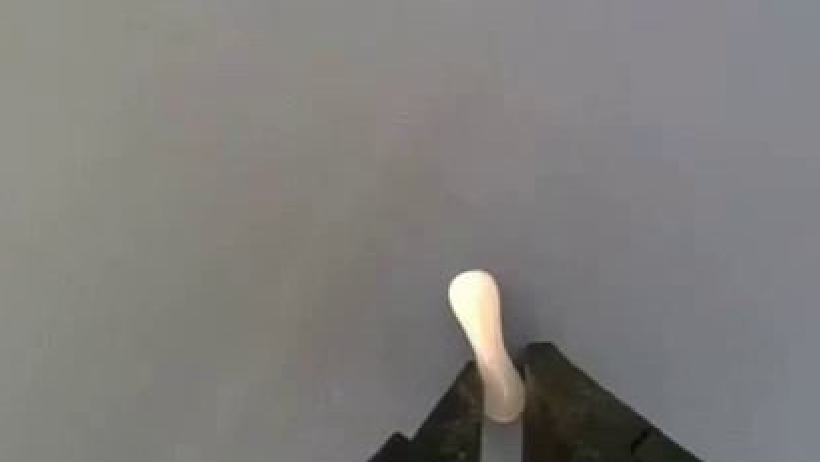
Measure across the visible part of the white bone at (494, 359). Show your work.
True size ≈ 2.3 cm
Endpoints: (466, 271), (514, 420)
Apparent size = √((514 − 466)² + (420 − 271)²) = 157 px
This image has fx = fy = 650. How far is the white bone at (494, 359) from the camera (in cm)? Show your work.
Depth = focal length × true size / apparent size = 650 × 2.3 / 157 = 9.5 cm
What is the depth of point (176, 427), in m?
0.100
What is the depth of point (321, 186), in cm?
10.0
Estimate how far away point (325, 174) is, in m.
0.100
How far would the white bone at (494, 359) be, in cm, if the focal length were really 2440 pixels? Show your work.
Depth = focal length × true size / apparent size = 2440 × 2.3 / 157 = 35.7 cm
